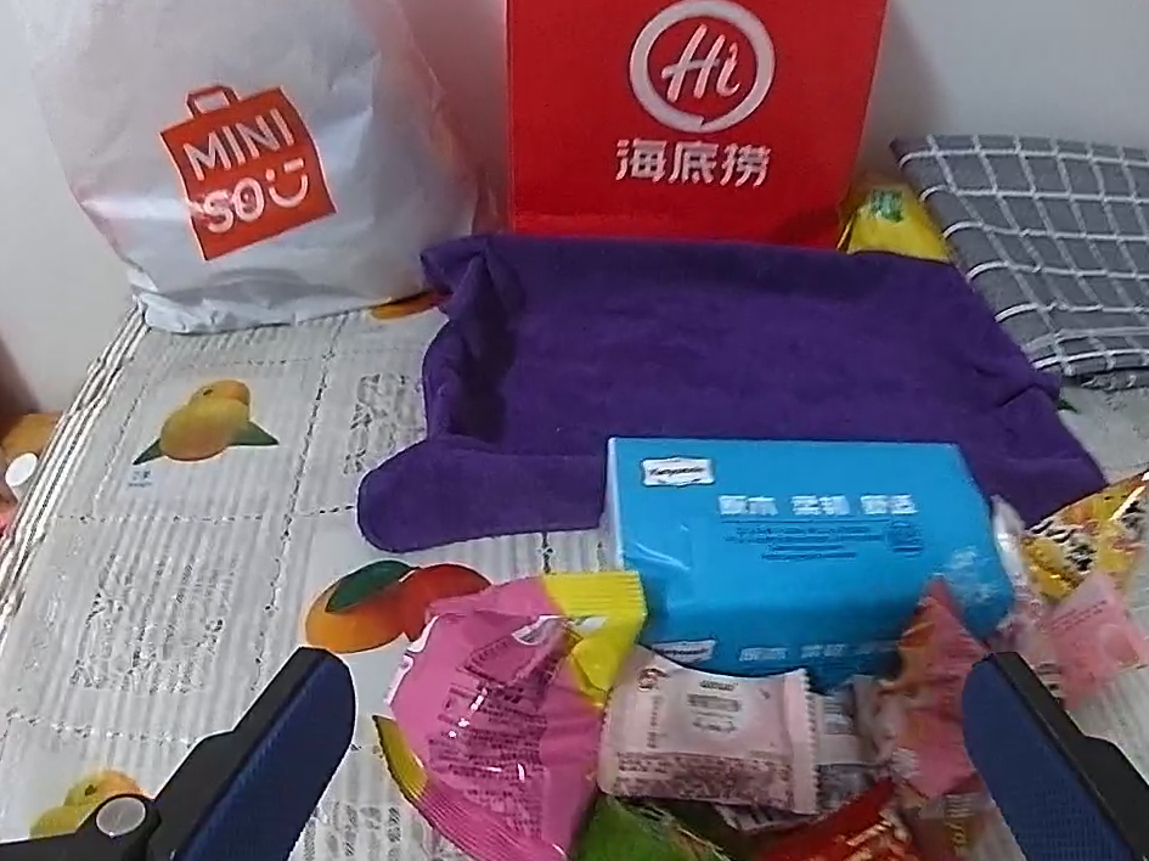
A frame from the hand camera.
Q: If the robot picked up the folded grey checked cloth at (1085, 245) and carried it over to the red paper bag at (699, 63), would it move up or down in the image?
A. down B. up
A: B.
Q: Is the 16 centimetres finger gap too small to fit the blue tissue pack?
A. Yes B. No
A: B.
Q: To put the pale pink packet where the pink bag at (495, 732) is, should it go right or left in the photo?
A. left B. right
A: A.
